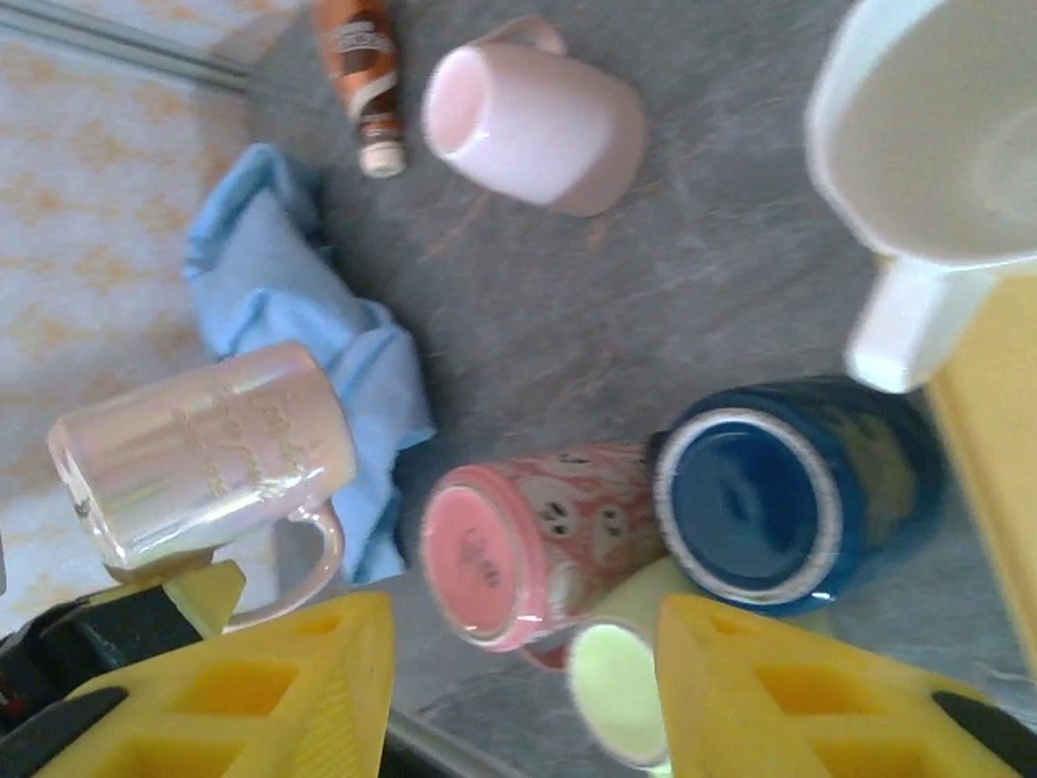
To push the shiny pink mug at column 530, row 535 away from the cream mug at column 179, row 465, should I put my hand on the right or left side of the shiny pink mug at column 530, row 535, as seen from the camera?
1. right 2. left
2
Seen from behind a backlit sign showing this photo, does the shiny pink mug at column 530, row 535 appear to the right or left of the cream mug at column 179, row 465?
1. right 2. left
2
